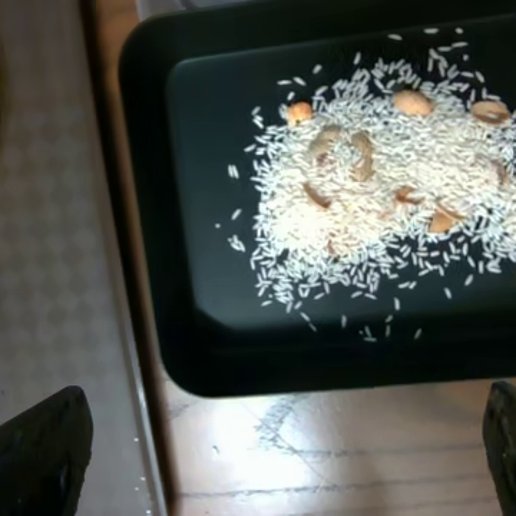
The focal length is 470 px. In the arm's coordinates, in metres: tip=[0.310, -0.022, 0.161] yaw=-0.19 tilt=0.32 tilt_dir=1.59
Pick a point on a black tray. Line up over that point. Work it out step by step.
Black tray: at (207, 59)
Going straight down, the gripper lands at: (300, 282)
Gap right in the image ≈ -0.051 m
Gap up in the image ≈ 0.122 m
Image right, in the arm's axes = (cos(yaw), sin(yaw)) = (cos(-0.19), sin(-0.19)) = (0.982, -0.189)
Image up, in the arm's axes = (-sin(yaw), cos(yaw)) = (0.189, 0.982)
Move = gap right × image right + gap up × image up = -0.051 × (0.982, -0.189) + 0.122 × (0.189, 0.982) = (-0.027, 0.129) m
Target = tip + move = (0.310, -0.022) + (-0.027, 0.129) = (0.283, 0.107) m
Distance to move = √((-0.027)² + 0.129²) = 0.132 m
Lined up before the move (within 0.02 m)? 0.132 ≥ 0.02, so no
